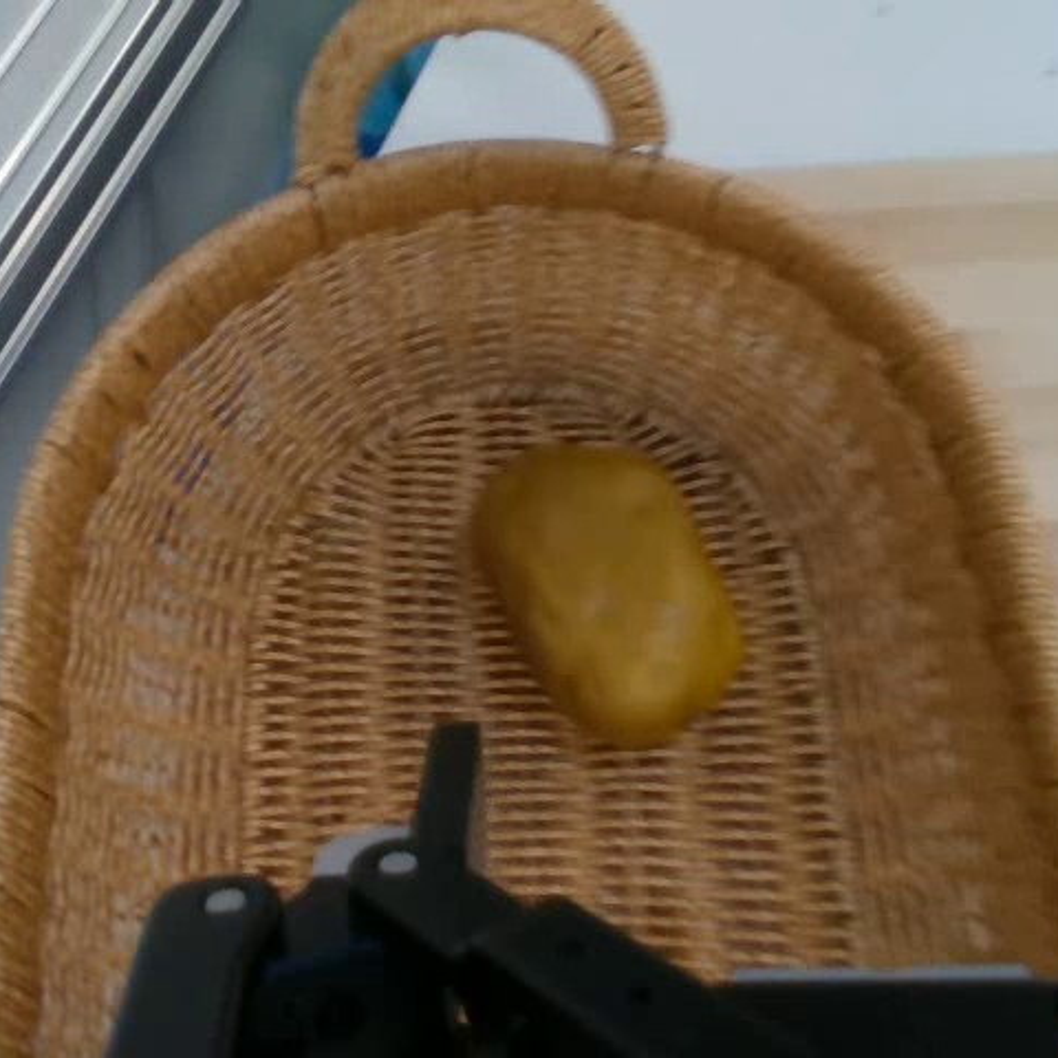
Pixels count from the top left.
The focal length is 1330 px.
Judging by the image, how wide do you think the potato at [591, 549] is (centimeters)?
To grasp the potato at [591, 549], the gripper must open about 5.6 centimeters.
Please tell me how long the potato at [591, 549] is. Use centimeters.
The estimate for the length of the potato at [591, 549] is 8.8 centimeters.
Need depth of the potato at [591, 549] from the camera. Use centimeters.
In camera coordinates, the potato at [591, 549] has a depth of 35.7 centimeters.
